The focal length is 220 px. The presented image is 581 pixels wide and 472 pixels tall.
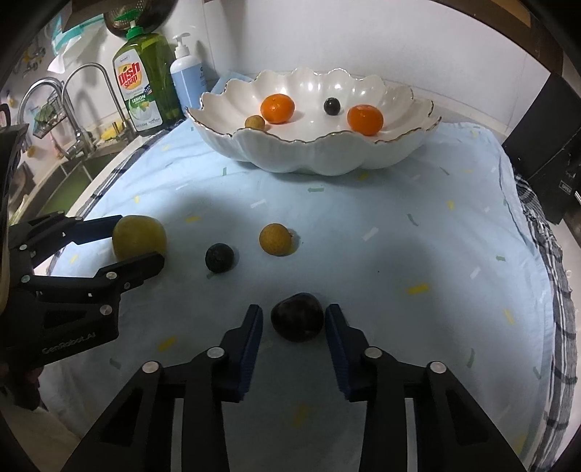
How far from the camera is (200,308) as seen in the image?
5.41 inches

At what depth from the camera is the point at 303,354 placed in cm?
11.8

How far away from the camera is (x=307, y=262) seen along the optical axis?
0.498ft

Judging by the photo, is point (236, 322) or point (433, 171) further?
point (433, 171)

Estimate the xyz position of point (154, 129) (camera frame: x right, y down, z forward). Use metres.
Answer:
(-0.275, -0.239, 0.333)

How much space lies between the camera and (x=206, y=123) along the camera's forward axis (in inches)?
7.97

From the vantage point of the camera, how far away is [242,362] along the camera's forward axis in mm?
75

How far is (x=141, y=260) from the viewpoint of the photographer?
0.405 feet

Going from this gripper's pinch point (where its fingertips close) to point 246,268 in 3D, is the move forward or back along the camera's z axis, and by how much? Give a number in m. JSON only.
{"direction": "forward", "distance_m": 0.023}

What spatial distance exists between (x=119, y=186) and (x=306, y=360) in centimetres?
31.4

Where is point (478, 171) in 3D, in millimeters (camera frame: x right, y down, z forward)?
(247, -105, 209)

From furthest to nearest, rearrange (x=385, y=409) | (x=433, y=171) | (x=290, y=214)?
(x=433, y=171) > (x=290, y=214) > (x=385, y=409)

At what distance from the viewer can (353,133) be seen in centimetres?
12.2

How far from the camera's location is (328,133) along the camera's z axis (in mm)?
249

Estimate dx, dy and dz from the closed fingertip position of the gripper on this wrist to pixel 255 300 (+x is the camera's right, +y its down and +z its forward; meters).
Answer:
(-0.025, -0.004, 0.010)

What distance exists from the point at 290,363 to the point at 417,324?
0.269ft

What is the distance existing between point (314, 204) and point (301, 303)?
9.4 cm

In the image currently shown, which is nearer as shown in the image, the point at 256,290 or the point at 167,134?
the point at 256,290

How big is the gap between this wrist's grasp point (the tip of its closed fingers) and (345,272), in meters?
0.04

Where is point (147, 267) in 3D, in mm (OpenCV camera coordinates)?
(-100, 12, 130)

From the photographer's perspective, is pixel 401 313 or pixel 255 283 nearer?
pixel 401 313

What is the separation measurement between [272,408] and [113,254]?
0.20 meters

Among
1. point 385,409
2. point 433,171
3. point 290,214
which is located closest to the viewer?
point 385,409

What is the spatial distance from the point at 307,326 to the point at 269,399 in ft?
0.16

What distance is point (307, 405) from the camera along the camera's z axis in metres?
0.10

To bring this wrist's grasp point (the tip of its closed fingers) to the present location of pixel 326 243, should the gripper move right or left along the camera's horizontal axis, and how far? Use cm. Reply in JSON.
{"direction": "right", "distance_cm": 2.3}

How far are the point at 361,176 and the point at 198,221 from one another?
157 millimetres
